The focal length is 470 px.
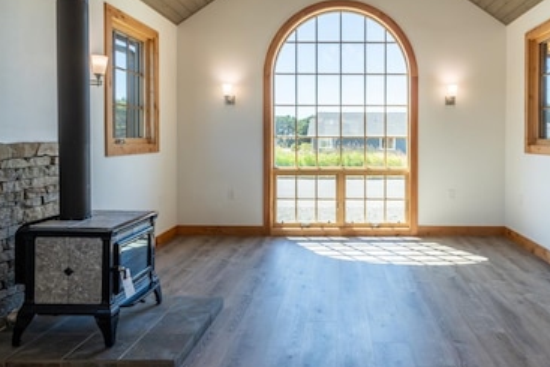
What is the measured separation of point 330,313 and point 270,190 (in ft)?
9.32

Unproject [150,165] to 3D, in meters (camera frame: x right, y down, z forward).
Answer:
(-1.37, -0.23, 5.60)

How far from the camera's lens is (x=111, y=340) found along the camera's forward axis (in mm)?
3050

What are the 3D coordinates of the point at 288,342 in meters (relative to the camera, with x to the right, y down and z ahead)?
(0.11, 1.01, 3.15)

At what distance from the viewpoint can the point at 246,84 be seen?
6.15 meters

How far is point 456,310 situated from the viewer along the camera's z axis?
3.49m

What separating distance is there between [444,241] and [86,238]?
420cm

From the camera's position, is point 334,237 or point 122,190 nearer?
point 122,190

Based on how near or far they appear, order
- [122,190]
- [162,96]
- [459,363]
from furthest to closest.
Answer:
1. [162,96]
2. [122,190]
3. [459,363]

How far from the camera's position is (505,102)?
5667mm

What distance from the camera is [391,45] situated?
235 inches

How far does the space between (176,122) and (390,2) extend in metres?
3.20

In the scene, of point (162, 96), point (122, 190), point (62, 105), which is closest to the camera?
point (62, 105)

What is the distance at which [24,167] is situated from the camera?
11.4 ft

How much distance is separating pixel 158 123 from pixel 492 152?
165 inches

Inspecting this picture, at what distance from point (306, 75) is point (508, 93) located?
2.67 meters

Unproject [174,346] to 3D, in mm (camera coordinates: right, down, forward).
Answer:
(-559, 939, 2993)

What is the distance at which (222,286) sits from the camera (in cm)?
431

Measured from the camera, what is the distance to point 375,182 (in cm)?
616

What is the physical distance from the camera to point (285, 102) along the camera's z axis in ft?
20.5

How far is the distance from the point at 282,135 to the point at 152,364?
3886 millimetres

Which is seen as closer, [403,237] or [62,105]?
[62,105]
